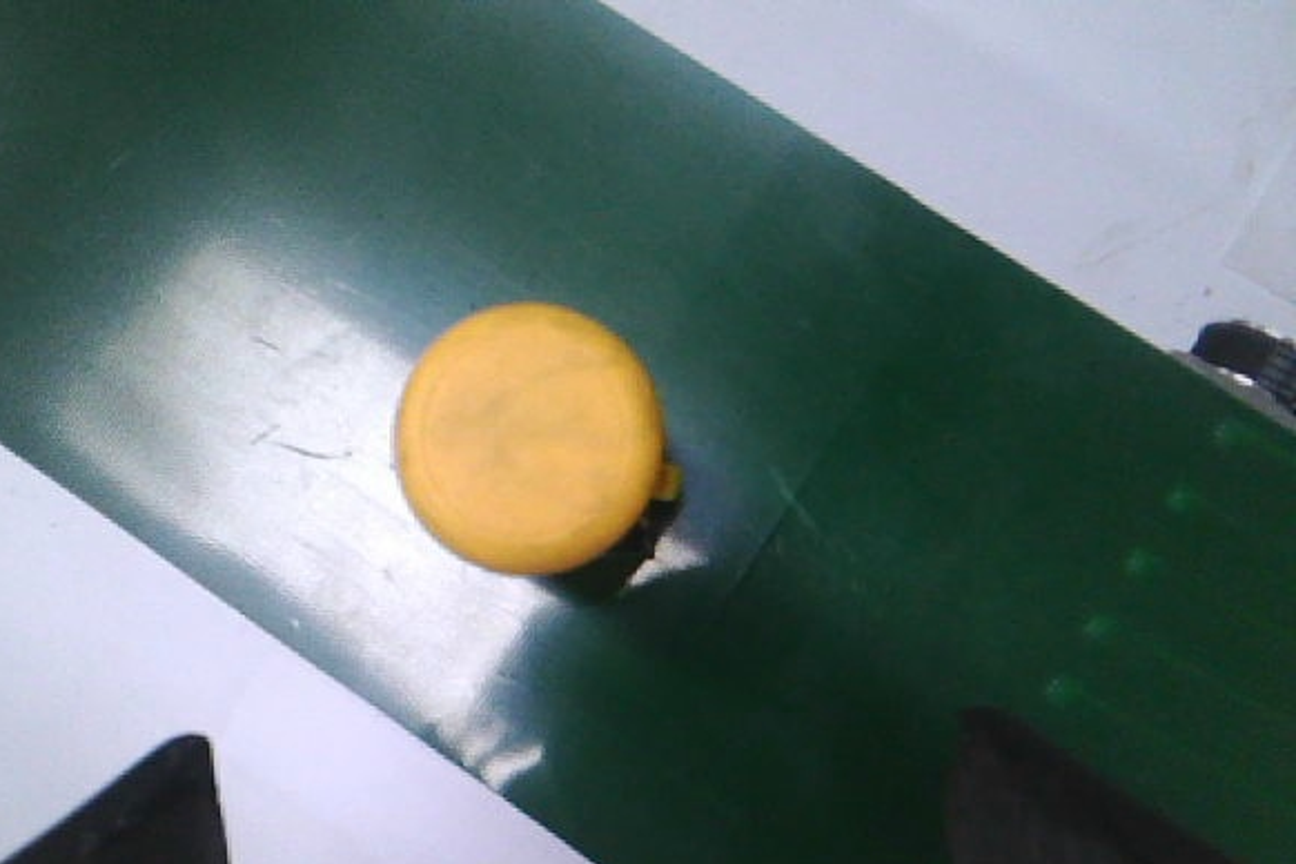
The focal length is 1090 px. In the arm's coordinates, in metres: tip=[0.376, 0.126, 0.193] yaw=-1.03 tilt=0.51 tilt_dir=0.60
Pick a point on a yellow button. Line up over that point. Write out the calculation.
Yellow button: at (531, 417)
Spot straight below the gripper: (618, 745)
Offset right in the image: about -0.008 m
Offset up in the image: about 0.045 m
Image right, in the arm's axes = (cos(yaw), sin(yaw)) = (cos(-1.03), sin(-1.03)) = (0.515, -0.857)
Image up, in the arm's axes = (-sin(yaw), cos(yaw)) = (0.857, 0.515)
Move = offset right * image right + offset up * image up = -0.008 * (0.515, -0.857) + 0.045 * (0.857, 0.515) = (0.034, 0.030) m
Goal = tip + move = (0.376, 0.126) + (0.034, 0.030) = (0.410, 0.156) m
Length of the move = sqrt(0.034^2 + 0.030^2) = 0.045 m
Lined up already (within 0.02 m)? 0.045 >= 0.02, so no
